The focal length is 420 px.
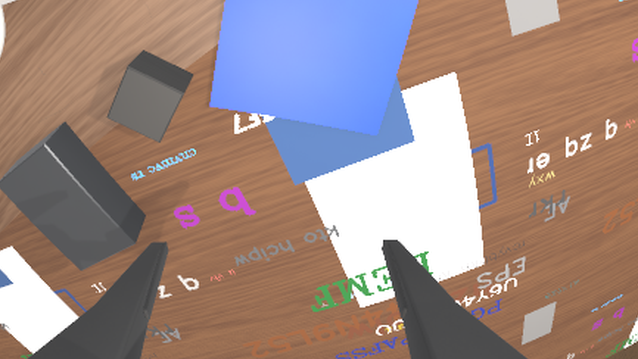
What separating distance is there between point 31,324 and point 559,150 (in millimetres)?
515

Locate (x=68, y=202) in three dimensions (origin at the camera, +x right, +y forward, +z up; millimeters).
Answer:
(-157, 229, -15)

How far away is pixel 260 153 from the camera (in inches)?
10.41

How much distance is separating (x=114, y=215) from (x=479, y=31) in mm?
258

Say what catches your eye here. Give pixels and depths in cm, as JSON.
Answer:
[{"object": "cube", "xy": [149, 94], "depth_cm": 20.0}, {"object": "block", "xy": [72, 199], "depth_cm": 22.8}, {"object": "tile", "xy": [313, 31], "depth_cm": 22.1}]

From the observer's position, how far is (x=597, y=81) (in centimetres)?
26.2

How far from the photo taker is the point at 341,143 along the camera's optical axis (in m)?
0.267

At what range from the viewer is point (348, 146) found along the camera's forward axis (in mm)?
269

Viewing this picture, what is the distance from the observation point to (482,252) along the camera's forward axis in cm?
33.8

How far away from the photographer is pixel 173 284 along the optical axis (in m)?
0.321

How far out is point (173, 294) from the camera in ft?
1.074

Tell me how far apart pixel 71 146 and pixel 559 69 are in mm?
330

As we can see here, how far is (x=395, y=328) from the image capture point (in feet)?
1.252

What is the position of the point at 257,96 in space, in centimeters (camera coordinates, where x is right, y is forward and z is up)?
(-3.6, 23.8, 4.9)
